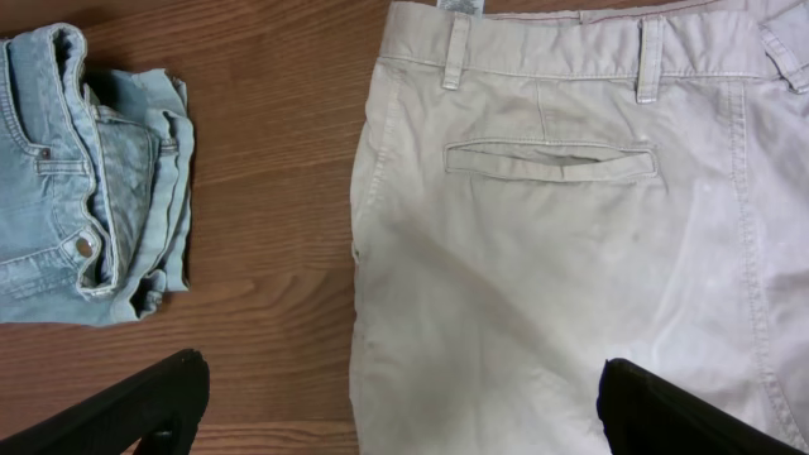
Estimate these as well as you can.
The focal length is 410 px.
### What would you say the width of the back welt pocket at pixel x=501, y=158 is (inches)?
1.2 inches

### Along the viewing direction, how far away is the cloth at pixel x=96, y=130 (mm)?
304 millimeters

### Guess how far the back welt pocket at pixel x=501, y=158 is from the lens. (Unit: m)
0.317 meters

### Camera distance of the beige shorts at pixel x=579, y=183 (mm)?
308 millimeters

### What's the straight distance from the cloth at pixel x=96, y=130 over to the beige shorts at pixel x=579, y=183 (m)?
0.364 meters

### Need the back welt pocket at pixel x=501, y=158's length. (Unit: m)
0.156 meters

